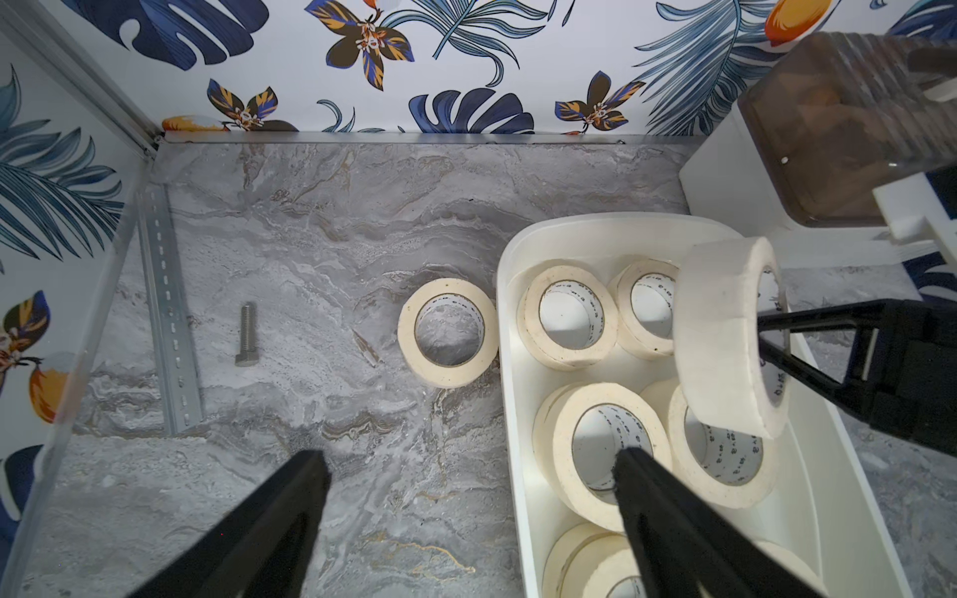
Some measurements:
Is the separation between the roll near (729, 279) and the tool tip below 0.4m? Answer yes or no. Yes.
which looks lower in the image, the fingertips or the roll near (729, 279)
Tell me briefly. In the image, the fingertips appear lower than the roll near (729, 279).
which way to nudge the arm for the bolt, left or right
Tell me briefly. For the bolt, it's left.
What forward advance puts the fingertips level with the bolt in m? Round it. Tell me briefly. Close to 0.22m.
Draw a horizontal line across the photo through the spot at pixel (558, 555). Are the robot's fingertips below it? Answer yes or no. No.
